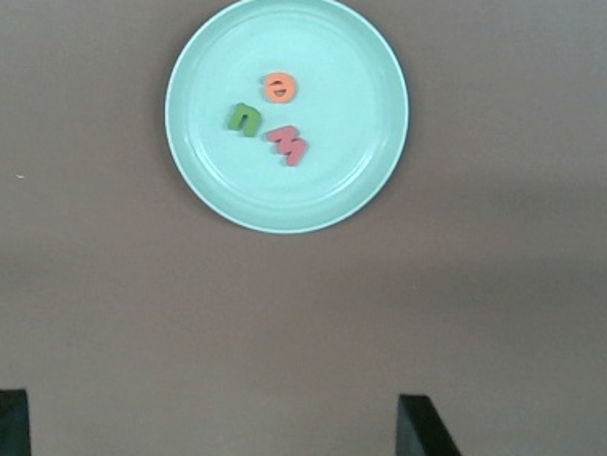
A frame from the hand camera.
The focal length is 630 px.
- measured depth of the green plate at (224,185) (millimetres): 538
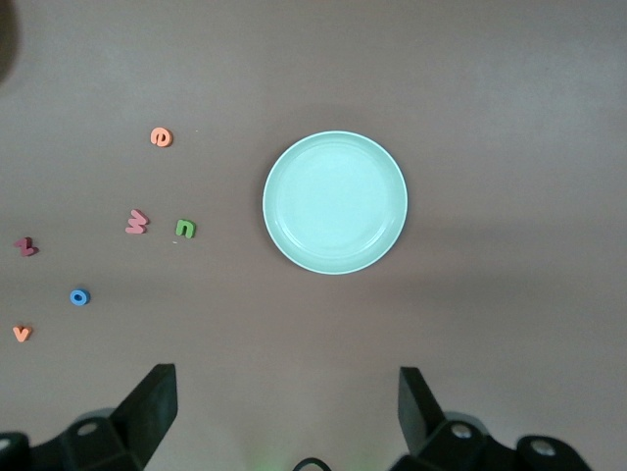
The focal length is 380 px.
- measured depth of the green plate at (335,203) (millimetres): 540
